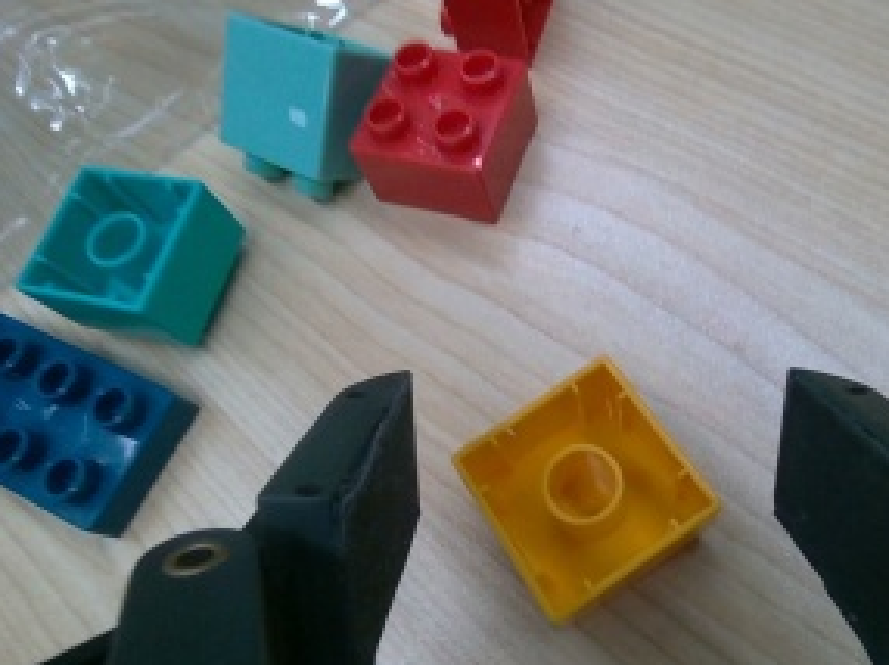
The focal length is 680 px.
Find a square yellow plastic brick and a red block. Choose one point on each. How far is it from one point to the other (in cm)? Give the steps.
Square yellow plastic brick: pixel (592, 495), depth ≈ 11.4 cm
Red block: pixel (446, 128), depth ≈ 14.3 cm
Gap in the image plane ≈ 7.8 cm
Depth gap = 14.3 − 11.4 = 2.9 cm
Distance = √(gap in the image plane² + depth gap²) = √(7.8² + 2.9²) = 8.3 cm
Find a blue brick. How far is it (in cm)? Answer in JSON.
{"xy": [66, 427], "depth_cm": 14.0}
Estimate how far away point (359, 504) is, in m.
0.070
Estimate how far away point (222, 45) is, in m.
0.191
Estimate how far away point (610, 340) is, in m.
0.141
